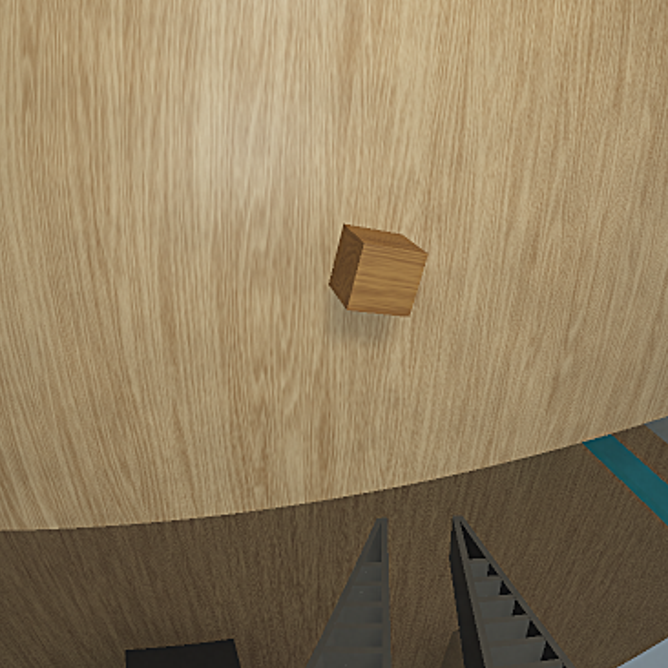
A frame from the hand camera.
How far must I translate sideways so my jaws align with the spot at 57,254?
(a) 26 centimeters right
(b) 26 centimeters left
b
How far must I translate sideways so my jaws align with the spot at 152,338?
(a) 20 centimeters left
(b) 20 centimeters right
a
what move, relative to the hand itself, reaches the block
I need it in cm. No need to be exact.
1 centimeter left, 1 centimeter up and 28 centimeters forward
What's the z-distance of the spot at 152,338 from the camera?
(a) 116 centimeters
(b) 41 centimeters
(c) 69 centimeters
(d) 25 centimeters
b
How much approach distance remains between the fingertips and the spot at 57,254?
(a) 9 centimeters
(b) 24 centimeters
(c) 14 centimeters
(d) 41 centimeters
b
